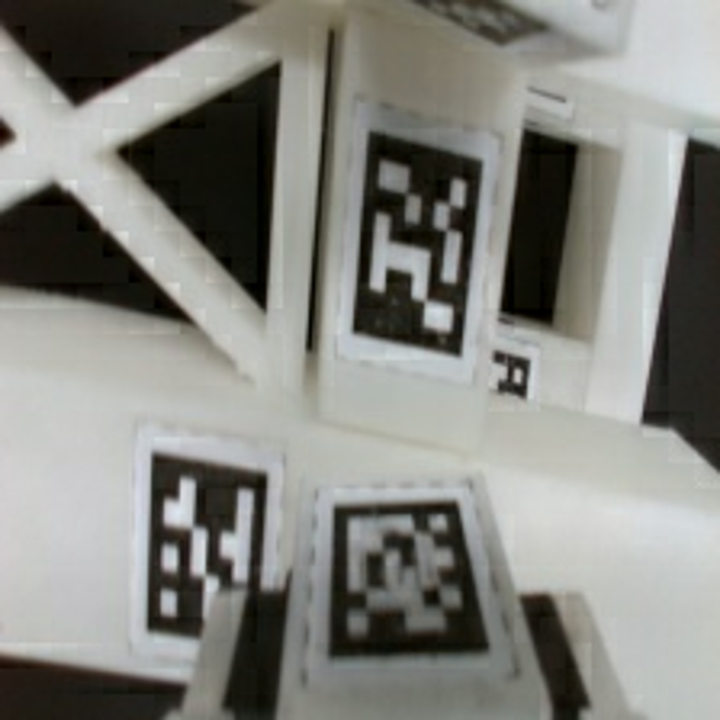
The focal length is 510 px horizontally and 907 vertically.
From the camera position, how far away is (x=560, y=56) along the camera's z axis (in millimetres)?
67

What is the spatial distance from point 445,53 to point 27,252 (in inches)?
6.29

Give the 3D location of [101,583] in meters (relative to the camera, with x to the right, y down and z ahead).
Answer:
(-0.047, 0.023, 0.090)

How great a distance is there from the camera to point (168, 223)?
0.097 metres

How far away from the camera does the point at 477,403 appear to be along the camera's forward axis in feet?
0.304

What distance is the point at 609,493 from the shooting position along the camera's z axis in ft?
0.317

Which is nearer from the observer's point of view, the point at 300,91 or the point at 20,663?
the point at 300,91

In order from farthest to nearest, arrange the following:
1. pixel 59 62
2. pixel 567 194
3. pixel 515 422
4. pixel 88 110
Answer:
1. pixel 567 194
2. pixel 59 62
3. pixel 515 422
4. pixel 88 110

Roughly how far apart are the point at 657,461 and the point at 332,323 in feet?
0.246

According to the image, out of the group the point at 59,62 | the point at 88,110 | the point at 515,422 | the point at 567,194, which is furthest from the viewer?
the point at 567,194

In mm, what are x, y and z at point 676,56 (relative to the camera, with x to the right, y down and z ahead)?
(53, -29, 87)

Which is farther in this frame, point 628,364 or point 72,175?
point 628,364

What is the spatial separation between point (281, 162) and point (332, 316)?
0.019m

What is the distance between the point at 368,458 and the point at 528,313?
0.402 feet

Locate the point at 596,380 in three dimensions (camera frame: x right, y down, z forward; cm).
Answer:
(7.8, 0.5, 17.3)

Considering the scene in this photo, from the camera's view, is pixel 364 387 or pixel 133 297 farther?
pixel 133 297

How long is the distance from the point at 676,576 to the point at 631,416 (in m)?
0.083

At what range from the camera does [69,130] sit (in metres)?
0.088

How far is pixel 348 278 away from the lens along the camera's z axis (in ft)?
0.287

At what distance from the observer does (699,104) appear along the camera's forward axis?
8.9 centimetres

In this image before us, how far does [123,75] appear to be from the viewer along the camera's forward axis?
170mm

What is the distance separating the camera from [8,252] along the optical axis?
0.575 feet
